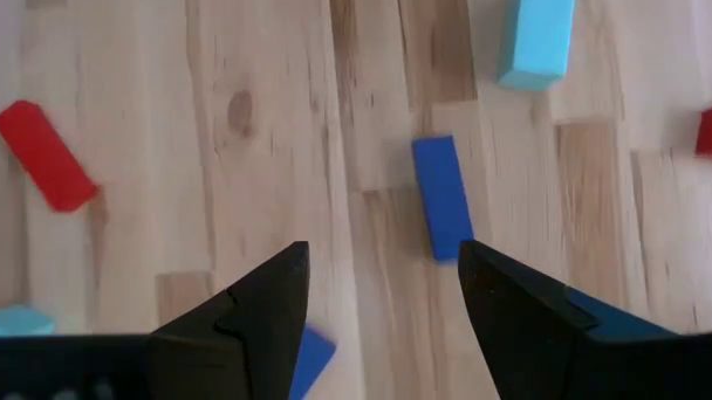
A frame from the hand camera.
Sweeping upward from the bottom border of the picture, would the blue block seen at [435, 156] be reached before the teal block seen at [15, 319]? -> no
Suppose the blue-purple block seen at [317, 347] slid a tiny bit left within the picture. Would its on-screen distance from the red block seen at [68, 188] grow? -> no
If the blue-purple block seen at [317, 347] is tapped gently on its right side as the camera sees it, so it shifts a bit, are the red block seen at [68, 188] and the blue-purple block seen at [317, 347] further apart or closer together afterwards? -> closer together
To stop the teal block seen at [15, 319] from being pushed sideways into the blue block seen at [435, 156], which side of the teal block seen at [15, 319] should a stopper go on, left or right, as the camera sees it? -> right
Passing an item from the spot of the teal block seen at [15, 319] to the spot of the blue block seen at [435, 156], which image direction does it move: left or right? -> right
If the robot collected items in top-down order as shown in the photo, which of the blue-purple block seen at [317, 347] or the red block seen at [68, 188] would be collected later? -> the blue-purple block
